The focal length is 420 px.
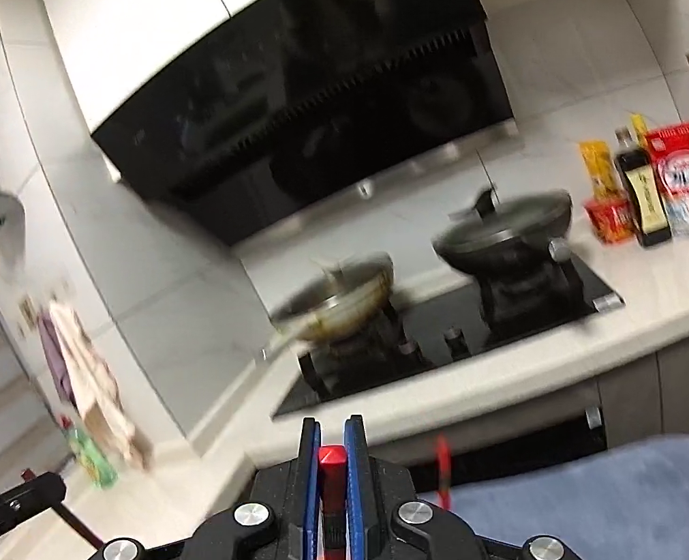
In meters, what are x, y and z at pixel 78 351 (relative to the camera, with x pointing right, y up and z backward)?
(-0.600, -0.146, -0.806)

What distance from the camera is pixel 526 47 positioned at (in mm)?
956

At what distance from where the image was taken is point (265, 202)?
114.1cm

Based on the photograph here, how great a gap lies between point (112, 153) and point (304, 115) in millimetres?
474

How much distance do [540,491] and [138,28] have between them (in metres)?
1.17

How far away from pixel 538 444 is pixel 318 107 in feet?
2.76

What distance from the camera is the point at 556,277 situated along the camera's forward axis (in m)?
0.82

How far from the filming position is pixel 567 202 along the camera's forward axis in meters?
0.75

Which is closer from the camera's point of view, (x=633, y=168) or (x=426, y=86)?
(x=633, y=168)

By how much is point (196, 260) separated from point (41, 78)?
0.69 meters

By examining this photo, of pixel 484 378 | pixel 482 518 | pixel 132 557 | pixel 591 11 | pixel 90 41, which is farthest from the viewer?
pixel 591 11

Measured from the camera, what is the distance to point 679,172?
0.70 metres

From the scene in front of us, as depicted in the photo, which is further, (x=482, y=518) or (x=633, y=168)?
(x=633, y=168)

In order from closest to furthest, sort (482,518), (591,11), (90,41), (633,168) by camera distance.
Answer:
(482,518) < (633,168) < (90,41) < (591,11)

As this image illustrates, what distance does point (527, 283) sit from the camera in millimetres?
848

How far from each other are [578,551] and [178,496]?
71.7cm

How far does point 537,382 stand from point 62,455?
1192 millimetres

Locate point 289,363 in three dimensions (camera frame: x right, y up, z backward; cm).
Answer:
(-15.8, -23.9, -120.1)

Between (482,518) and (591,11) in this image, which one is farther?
(591,11)

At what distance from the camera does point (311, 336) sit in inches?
35.21

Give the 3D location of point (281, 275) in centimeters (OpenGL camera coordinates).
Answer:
(-19.6, 1.6, -131.9)

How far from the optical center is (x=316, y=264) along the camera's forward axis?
4.206ft

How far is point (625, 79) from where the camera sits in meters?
0.90
